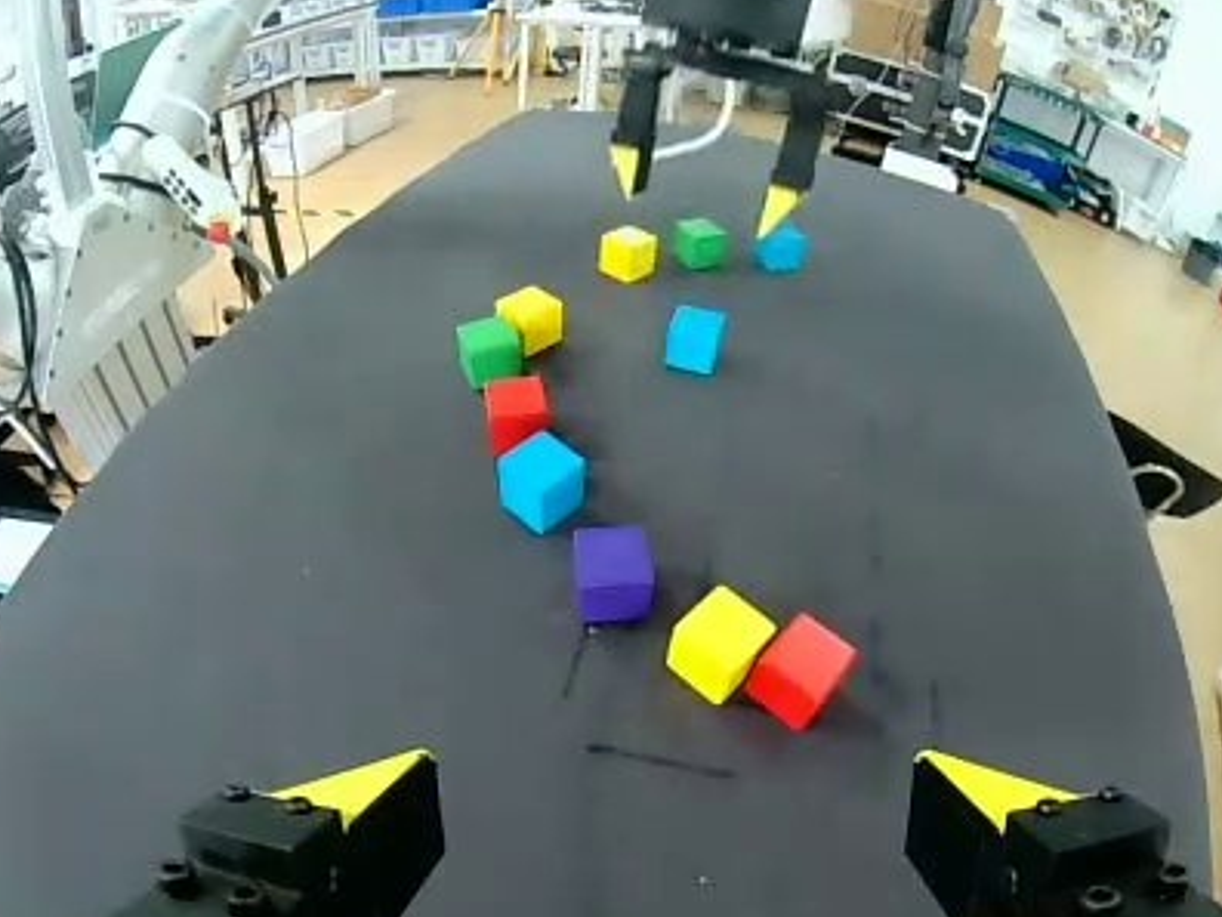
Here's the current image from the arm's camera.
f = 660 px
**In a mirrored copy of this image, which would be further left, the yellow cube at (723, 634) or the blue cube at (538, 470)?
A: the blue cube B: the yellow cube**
B

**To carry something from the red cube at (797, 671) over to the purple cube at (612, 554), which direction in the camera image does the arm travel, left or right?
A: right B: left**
B

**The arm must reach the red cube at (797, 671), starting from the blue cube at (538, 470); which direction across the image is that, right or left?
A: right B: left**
A

